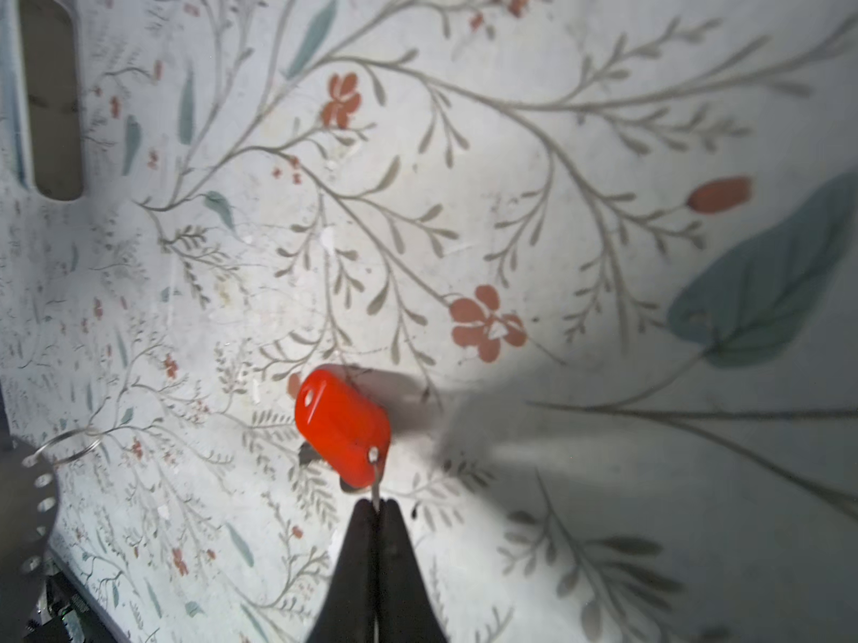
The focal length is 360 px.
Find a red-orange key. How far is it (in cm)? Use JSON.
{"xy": [341, 423], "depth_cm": 10.6}
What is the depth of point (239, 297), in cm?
15.4
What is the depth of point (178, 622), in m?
0.24
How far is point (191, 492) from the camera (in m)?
0.21
